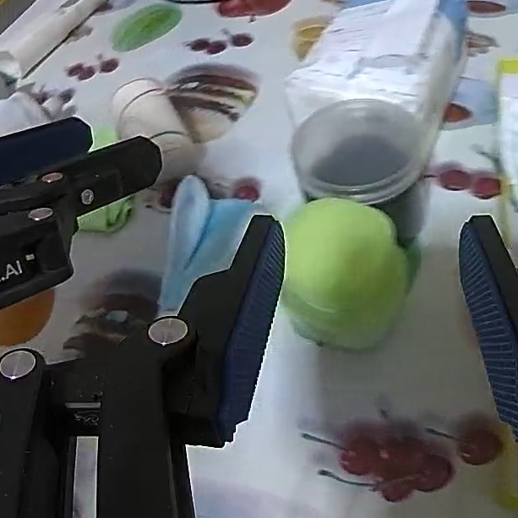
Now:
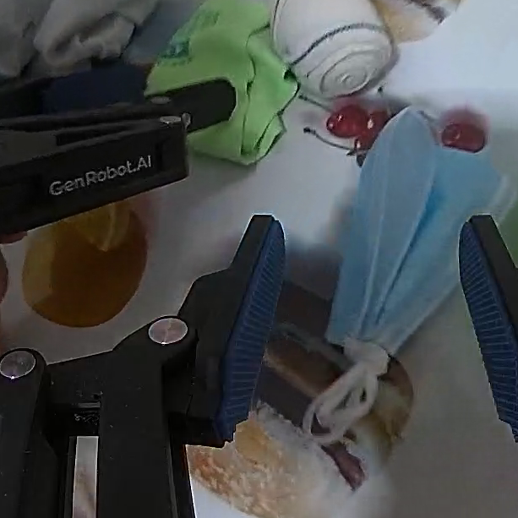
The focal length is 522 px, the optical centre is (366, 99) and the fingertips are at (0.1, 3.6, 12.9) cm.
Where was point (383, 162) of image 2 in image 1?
[173, 220]
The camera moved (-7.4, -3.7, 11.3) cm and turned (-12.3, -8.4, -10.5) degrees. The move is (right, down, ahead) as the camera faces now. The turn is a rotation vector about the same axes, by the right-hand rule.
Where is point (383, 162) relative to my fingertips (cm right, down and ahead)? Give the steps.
Match in image 1: (173, 220)
Lens distortion: too large to triangulate
Estimated depth ≈ 17.9 cm
Right of the camera = (x − centre x) × depth / focal length = (383 − 366) × 17.9 / 522 = 0.6 cm
Down from the camera = (y − centre y) × depth / focal length = (162 − 99) × 17.9 / 522 = 2.2 cm
Offset = (right, down, depth) − fingertips = (0.6, 2.2, 17.9) − (0.1, 3.6, 12.9) = (0.5, -1.4, 5.0) cm
Between the fingers? no
